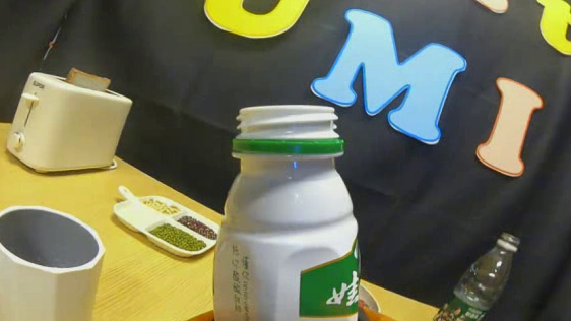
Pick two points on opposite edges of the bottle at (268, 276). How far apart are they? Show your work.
Actual size ≈ 4.7 cm
Endpoints: (213, 276), (358, 276)
Size in the image = 358 − 213 = 145 px
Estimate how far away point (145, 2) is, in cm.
73.4
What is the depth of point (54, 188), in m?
0.424
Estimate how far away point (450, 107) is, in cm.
69.2
